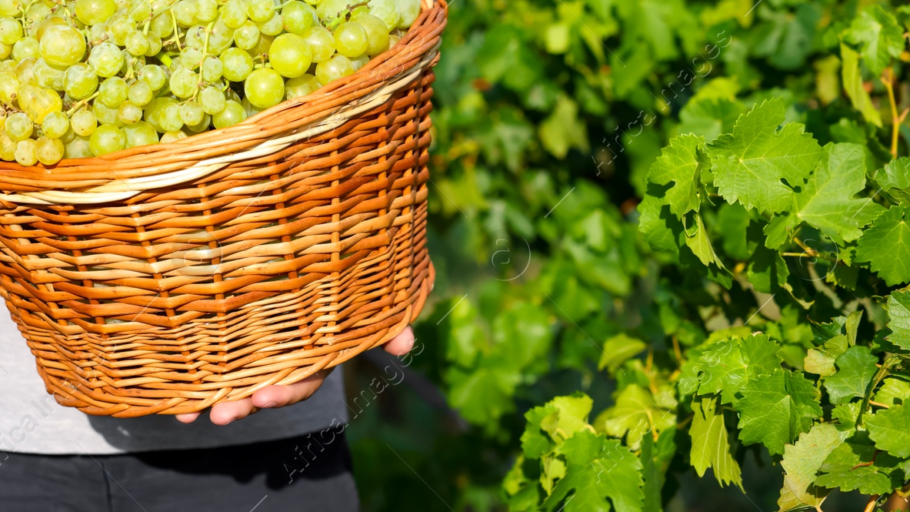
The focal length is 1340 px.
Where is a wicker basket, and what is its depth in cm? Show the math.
Position in the image: (218, 232)
Endpoints: (11, 312), (425, 154)
Span in pixels = √((425 - 11)² + (312 - 154)²) = 443 px
Real span ≈ 32.0 cm
Distance from the camera = focal length × real span / span in pixels = 1340 × 32.0 / 443 = 96.8 cm
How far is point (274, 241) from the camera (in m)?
0.969
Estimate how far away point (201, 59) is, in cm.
96.8
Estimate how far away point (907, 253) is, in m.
0.878
